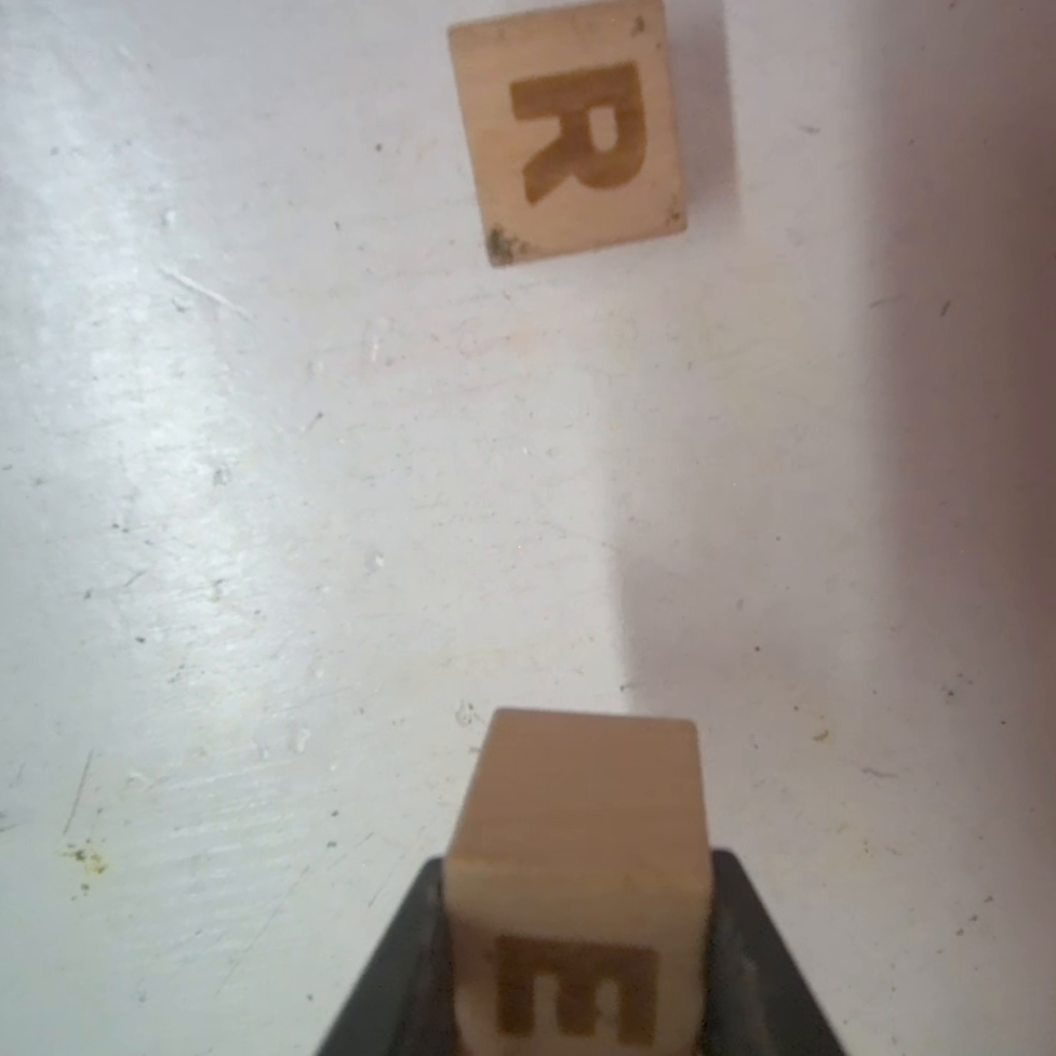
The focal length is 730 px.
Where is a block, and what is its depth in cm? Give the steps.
Position in the image: (559, 74)
Opposite edges: (469, 147), (674, 110)
Size in the image = √((674 − 469)² + (147 − 110)²) = 208 px
Physical size ≈ 2.9 cm
Depth = focal length × physical size / size in the image = 730 × 2.9 / 208 = 10.2 cm
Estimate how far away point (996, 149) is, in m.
0.138
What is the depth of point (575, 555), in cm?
15.0
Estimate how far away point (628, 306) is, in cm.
13.8
